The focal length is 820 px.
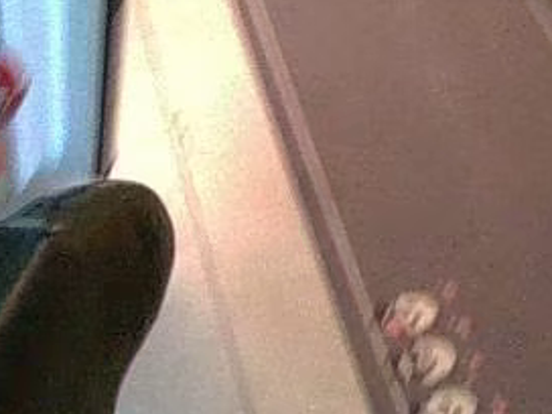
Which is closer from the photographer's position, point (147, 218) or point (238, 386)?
point (147, 218)

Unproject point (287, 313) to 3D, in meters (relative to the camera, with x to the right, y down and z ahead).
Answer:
(0.014, 0.111, 0.872)

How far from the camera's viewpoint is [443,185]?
96.8cm

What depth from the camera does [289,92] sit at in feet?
3.277

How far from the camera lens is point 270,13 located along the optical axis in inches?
41.49

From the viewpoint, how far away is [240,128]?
3.171 feet

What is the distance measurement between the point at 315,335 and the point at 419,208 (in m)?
0.201

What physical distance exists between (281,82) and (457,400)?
428 millimetres

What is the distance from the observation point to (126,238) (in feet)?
0.307

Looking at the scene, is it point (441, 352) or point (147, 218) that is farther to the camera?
point (441, 352)

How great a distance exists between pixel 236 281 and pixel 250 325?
0.051 metres

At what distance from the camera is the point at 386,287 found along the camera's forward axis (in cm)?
89.9

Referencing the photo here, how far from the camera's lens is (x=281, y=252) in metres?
0.902

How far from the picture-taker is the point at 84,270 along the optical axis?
0.082m

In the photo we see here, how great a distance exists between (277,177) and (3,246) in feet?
2.848

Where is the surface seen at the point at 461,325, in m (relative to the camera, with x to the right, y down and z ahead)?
(0.204, 0.130, 0.889)
